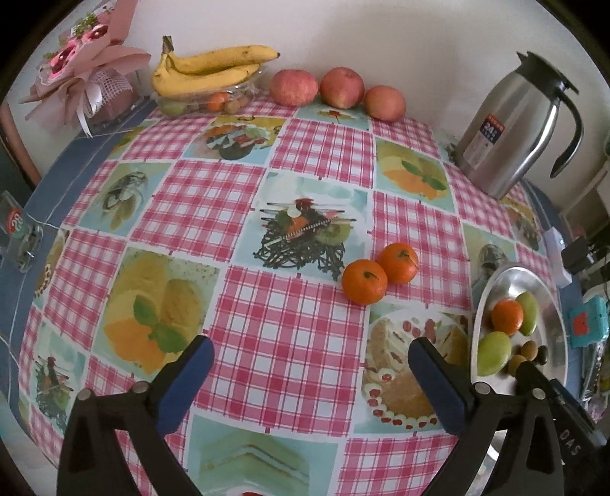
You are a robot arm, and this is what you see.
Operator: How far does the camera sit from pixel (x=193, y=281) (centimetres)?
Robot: 18.7
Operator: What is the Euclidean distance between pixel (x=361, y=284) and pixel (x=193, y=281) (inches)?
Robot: 5.6
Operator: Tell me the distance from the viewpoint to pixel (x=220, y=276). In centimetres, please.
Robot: 19.2
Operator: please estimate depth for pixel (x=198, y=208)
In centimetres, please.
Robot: 21.9
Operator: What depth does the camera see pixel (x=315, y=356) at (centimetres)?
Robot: 17.4
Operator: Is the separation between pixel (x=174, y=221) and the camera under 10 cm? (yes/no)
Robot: No.
